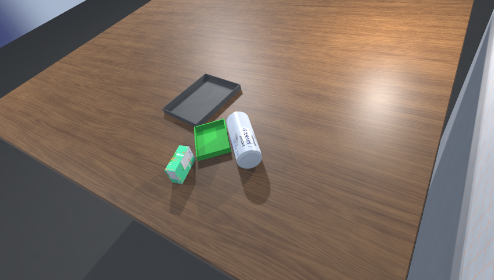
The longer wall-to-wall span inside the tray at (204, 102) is 171 mm.
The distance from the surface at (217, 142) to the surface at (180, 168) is 113 mm.
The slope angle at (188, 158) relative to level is 90 deg.
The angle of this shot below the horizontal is 45 deg.
